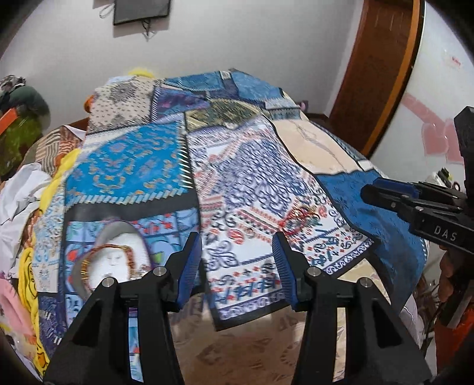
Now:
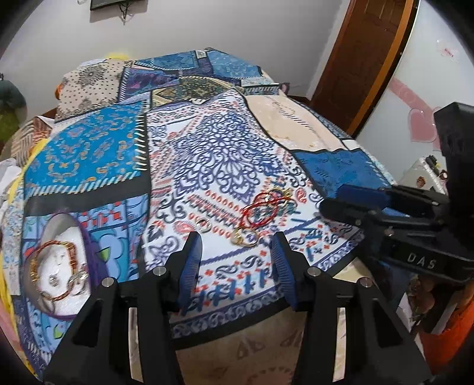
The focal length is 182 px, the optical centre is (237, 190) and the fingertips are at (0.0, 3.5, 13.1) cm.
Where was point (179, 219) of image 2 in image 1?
[231, 227]
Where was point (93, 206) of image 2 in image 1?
[143, 216]
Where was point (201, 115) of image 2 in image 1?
[238, 141]
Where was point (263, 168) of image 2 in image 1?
[293, 189]
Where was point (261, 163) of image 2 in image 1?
[292, 185]
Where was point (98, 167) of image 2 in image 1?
[145, 182]
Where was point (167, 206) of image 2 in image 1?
[220, 218]
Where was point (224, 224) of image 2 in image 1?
[265, 232]
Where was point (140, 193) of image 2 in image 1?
[188, 207]
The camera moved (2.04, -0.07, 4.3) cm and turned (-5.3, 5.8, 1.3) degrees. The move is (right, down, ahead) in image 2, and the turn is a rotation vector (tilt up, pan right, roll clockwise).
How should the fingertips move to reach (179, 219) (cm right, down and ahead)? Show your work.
In image 1: (231, 227)
Lens distortion: too large to triangulate
Estimated depth ≈ 12.9 cm
Right of the camera ≈ -4.3 cm
Down from the camera ≈ 2.1 cm
Offset = (right, down, depth) - fingertips = (-4.3, 2.1, 12.9) - (0.0, 3.5, 13.1) = (-4.3, -1.4, -0.2) cm
Between the fingers? maybe
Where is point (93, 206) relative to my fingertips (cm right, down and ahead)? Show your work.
In image 1: (143, 216)
Lens distortion: too large to triangulate
Estimated depth ≈ 15.5 cm
Right of the camera ≈ -16.1 cm
Down from the camera ≈ 1.8 cm
Offset = (right, down, depth) - fingertips = (-16.1, 1.8, 15.5) - (0.0, 3.5, 13.1) = (-16.1, -1.7, 2.4) cm
Between the fingers? no
